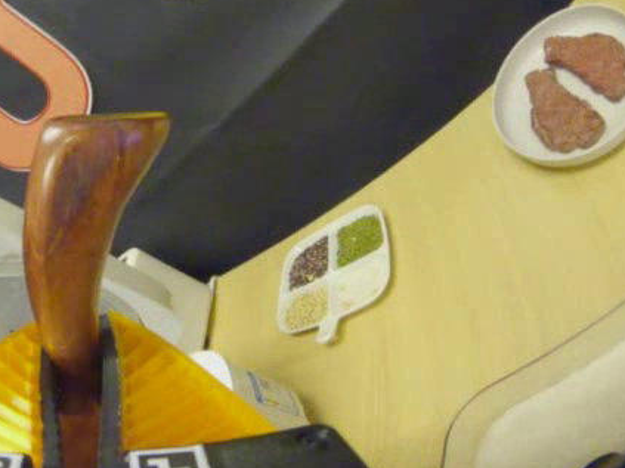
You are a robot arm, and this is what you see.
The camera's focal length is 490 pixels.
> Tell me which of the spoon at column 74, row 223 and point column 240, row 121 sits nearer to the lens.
spoon at column 74, row 223
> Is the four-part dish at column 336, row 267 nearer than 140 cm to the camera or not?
Yes.
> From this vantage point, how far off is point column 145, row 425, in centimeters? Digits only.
9.0
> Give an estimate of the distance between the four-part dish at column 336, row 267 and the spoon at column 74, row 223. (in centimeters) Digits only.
53.1
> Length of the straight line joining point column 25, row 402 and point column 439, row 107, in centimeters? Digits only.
72.0
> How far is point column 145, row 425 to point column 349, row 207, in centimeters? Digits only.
62.6
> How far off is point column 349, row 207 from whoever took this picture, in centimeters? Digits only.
70.5
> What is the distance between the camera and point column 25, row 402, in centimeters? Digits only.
8.7
